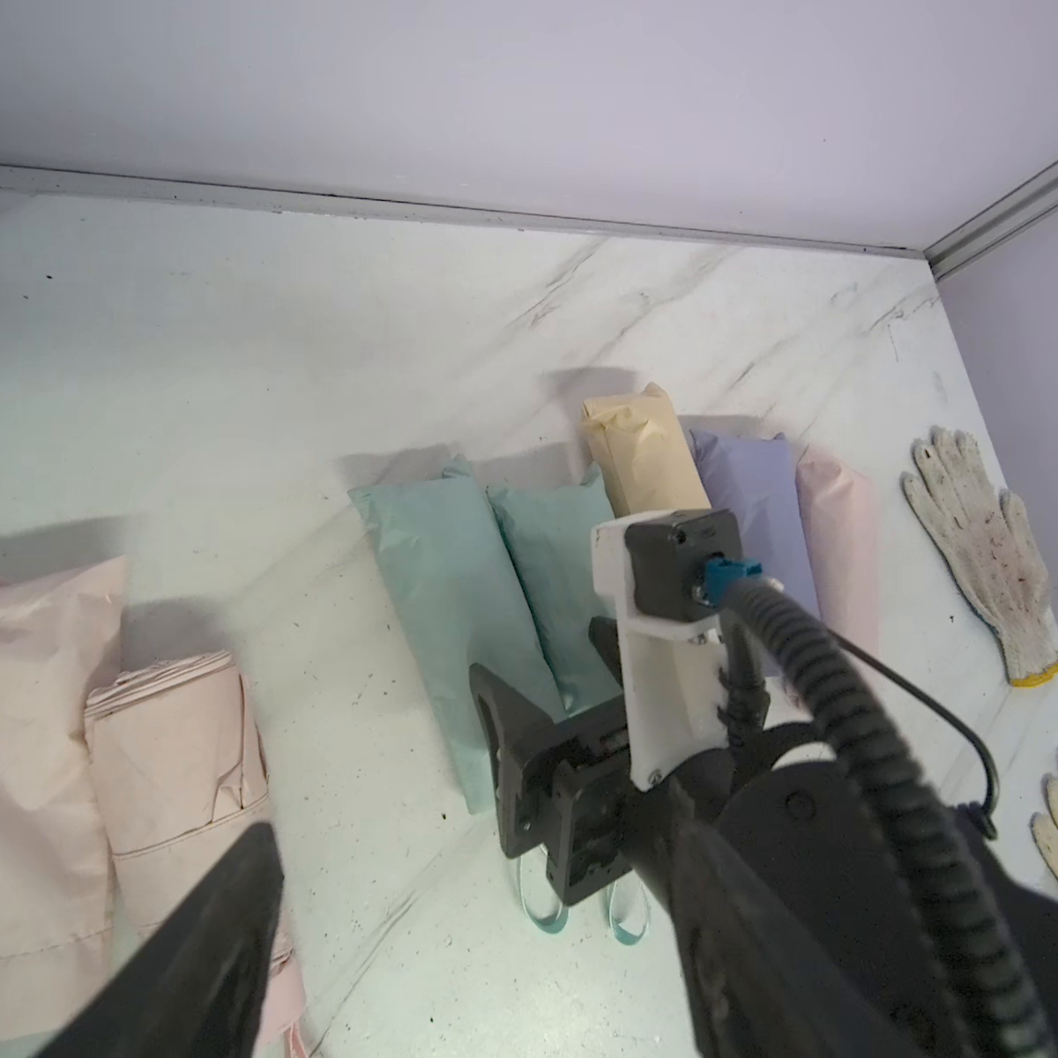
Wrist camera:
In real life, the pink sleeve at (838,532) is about 12.8 cm long.
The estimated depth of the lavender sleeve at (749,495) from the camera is 41.6 cm.
